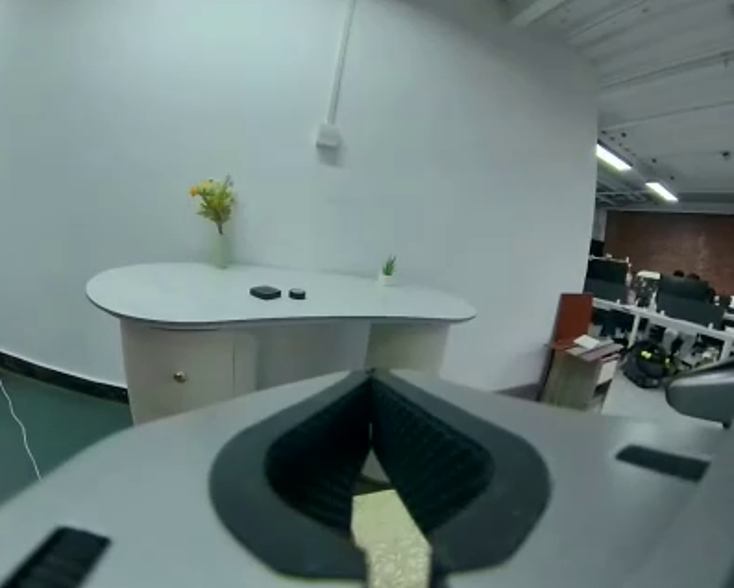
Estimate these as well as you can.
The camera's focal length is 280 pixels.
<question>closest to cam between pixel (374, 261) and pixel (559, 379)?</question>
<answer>pixel (374, 261)</answer>
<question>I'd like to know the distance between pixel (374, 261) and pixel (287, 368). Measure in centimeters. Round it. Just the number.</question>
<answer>63</answer>
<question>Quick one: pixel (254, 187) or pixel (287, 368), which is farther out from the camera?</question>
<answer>pixel (287, 368)</answer>
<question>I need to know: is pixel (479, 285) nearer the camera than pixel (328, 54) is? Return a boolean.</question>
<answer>False</answer>
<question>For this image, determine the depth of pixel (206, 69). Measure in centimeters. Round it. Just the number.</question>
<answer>81</answer>
